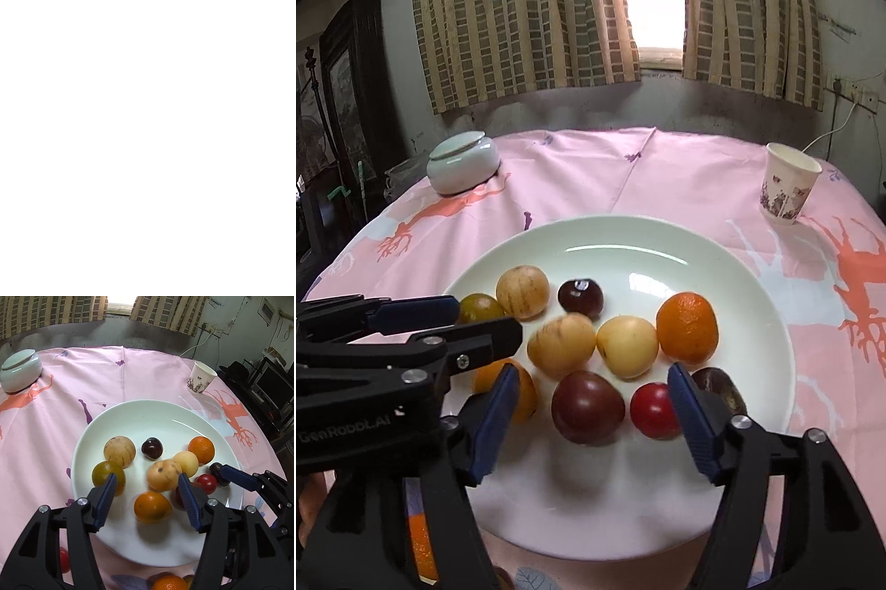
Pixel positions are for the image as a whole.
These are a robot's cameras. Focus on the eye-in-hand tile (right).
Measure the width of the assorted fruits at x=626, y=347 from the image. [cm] Approximately 3.5 centimetres.
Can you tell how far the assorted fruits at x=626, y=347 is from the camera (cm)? Approximately 15.7 centimetres.
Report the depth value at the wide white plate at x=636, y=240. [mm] Approximately 241 millimetres.
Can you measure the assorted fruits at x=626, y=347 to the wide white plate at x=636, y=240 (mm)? Approximately 116 millimetres.
